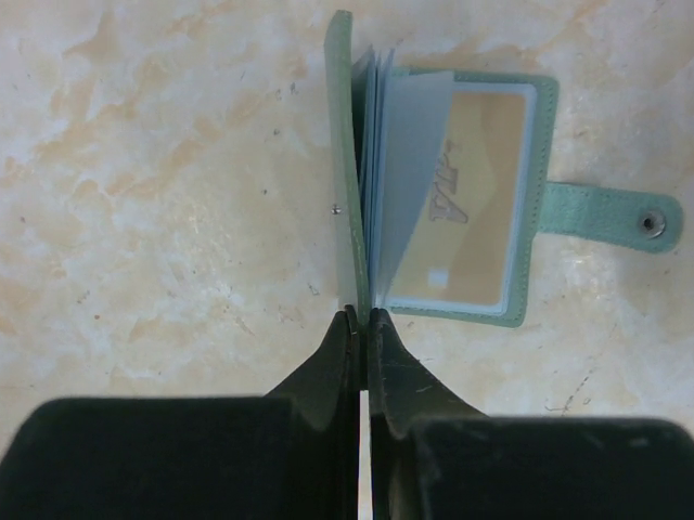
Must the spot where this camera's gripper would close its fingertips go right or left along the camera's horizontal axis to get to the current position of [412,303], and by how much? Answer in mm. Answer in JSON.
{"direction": "right", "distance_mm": 24}

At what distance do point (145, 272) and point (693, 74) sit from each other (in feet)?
0.81

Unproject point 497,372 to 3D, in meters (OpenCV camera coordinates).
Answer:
(0.071, 0.053, 0.218)

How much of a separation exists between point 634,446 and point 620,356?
0.21 m

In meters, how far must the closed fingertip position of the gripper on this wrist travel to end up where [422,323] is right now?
0.07

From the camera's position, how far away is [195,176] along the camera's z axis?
0.683ft

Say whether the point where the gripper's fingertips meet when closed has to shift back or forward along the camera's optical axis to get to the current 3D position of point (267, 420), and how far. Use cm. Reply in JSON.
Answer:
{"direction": "back", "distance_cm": 11.3}

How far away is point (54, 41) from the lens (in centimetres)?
19.9

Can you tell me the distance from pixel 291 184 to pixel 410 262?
2.46 inches

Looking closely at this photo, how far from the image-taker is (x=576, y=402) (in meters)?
0.22

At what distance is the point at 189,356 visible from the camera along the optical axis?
0.766 ft

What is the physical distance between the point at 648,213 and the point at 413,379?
0.521 ft

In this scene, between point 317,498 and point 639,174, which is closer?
point 317,498

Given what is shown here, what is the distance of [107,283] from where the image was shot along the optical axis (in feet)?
0.75

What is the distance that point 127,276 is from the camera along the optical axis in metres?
0.23

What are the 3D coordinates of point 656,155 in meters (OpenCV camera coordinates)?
(0.126, -0.043, 0.185)

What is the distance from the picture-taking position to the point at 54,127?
0.21 meters

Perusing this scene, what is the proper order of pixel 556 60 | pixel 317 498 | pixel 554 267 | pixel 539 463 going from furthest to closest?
pixel 554 267, pixel 556 60, pixel 317 498, pixel 539 463

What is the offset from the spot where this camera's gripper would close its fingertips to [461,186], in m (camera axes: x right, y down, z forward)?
(0.043, -0.050, 0.048)

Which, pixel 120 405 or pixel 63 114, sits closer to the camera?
pixel 120 405

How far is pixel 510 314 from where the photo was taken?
0.21m

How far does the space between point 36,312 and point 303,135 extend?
0.529 ft

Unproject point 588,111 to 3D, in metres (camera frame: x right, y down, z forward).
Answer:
(0.097, -0.060, 0.183)

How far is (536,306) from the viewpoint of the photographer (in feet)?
0.68

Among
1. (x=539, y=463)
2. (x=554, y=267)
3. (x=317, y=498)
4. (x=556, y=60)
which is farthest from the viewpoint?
(x=554, y=267)

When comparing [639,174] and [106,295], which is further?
[106,295]
